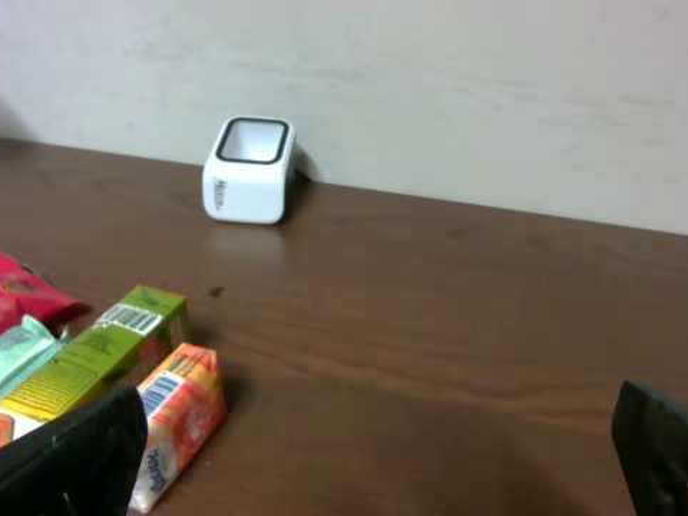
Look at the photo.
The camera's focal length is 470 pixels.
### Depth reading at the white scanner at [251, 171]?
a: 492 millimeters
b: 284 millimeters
a

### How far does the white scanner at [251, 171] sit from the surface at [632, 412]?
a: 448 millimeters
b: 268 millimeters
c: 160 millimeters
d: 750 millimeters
a

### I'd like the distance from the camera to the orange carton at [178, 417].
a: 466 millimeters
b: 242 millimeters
b

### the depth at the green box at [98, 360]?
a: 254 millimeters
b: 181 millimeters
a

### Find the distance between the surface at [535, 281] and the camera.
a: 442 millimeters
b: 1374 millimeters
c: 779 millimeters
a

